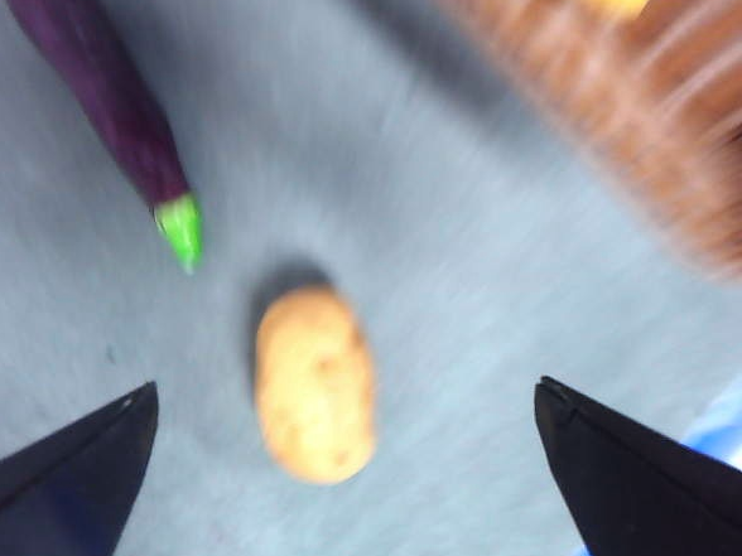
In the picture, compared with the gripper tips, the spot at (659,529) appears lower.
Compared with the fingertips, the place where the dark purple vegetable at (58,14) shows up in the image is higher.
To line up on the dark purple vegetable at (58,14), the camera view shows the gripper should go up.
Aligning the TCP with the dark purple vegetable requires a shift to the left.
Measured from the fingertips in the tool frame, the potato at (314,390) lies 14 millimeters left, 58 millimeters down and 100 millimeters forward.
